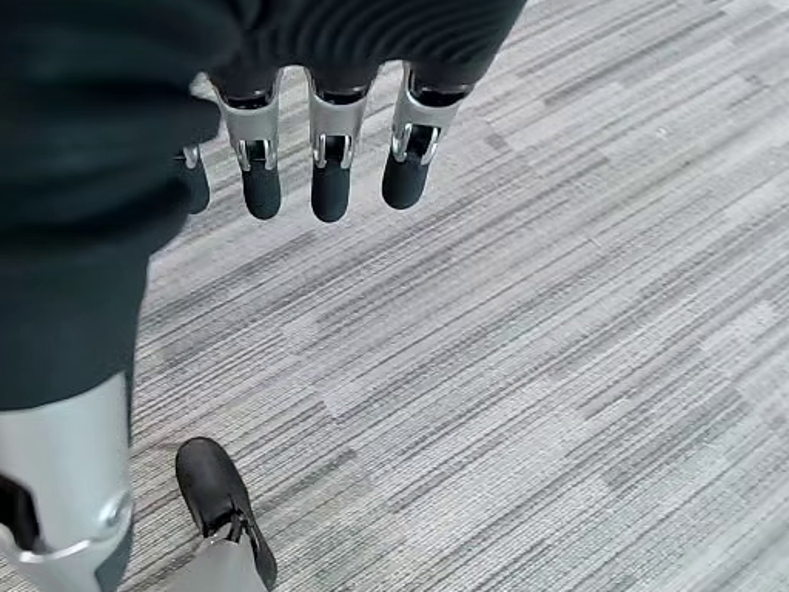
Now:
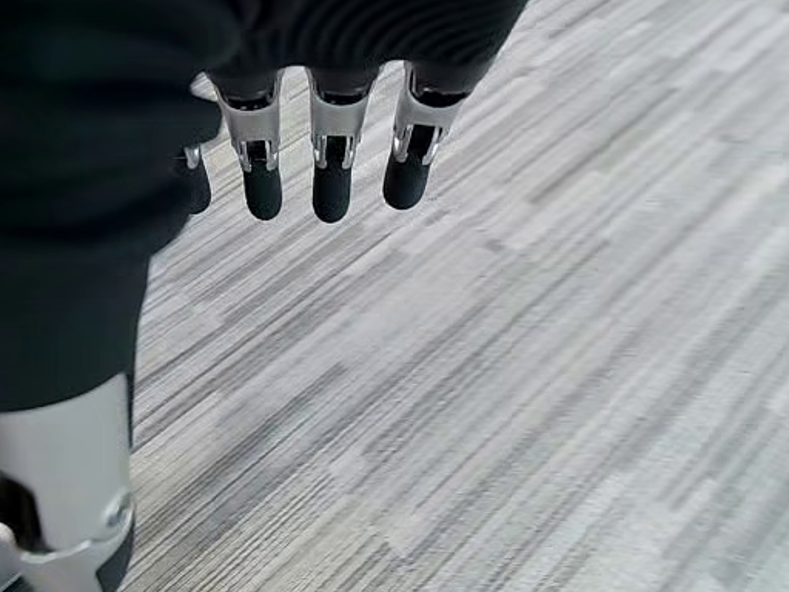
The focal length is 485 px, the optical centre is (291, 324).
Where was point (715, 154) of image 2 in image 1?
[738, 93]
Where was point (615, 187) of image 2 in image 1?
[633, 105]
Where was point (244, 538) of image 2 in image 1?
[188, 379]
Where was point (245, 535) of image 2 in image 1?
[190, 376]
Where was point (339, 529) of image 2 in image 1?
[281, 385]
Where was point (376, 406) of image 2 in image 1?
[340, 280]
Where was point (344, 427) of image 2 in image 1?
[304, 294]
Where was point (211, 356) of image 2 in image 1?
hidden
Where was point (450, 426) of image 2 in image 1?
[407, 311]
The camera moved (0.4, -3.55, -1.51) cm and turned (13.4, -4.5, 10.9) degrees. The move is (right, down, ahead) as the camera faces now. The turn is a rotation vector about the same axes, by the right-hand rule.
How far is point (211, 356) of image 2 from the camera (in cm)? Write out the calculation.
Match in image 1: hidden, so can't triangulate
Depth by eye: about 76.0 cm
